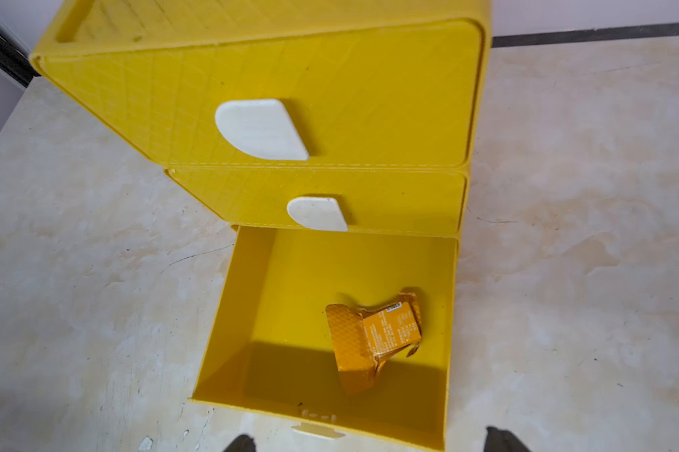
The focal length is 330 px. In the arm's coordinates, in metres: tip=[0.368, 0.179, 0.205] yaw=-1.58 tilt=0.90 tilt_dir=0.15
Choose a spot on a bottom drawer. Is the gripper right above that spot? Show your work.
Bottom drawer: at (228, 305)
Where the gripper would land: (413, 436)
Offset right in the image ≈ -0.153 m
Offset up in the image ≈ 0.091 m
Image right, in the arm's axes = (cos(yaw), sin(yaw)) = (cos(-1.58), sin(-1.58)) = (-0.009, -1.000)
Image up, in the arm's axes = (-sin(yaw), cos(yaw)) = (1.000, -0.009)
Move = offset right × image right + offset up × image up = -0.153 × (-0.009, -1.000) + 0.091 × (1.000, -0.009) = (0.092, 0.152) m
Goal = tip + move = (0.368, 0.179) + (0.092, 0.152) = (0.460, 0.331) m
Distance to move = √(0.092² + 0.152²) = 0.178 m
Lined up (within 0.02 m)? 0.178 ≥ 0.02, so no
